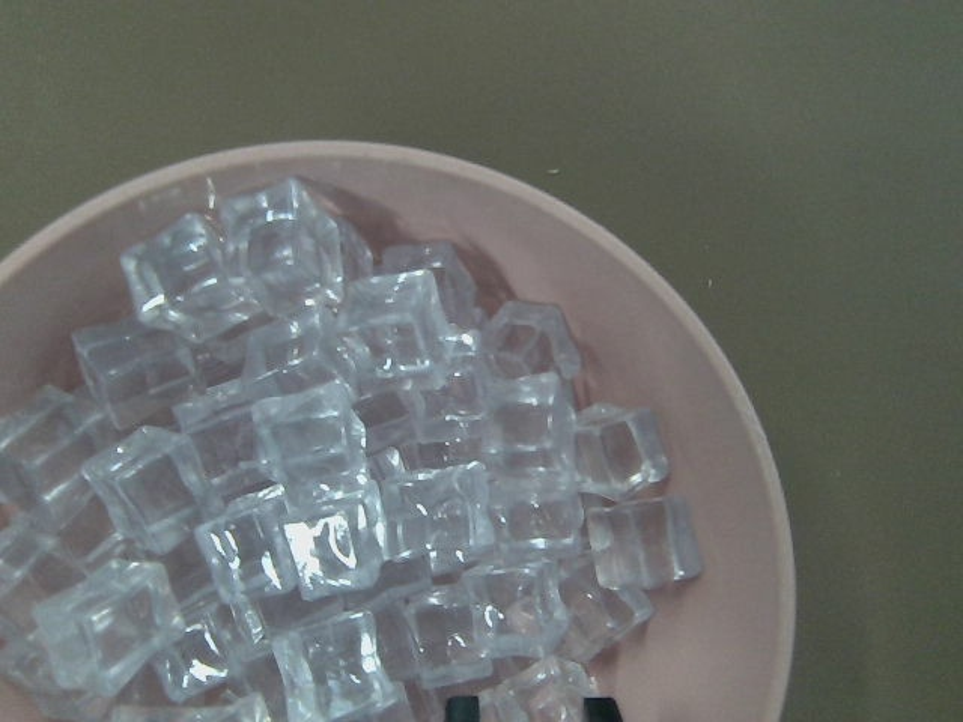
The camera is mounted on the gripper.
Query: To pick up the ice @ 643,540, how wide is it across? Report lengths in centimeters. Round it. Spell it out.
Result: Three centimetres
Query: Tell me the distance from the viewpoint to the ice @ 643,540. Report lengths in centimeters. Round it. Spell it out.
Result: Twenty centimetres
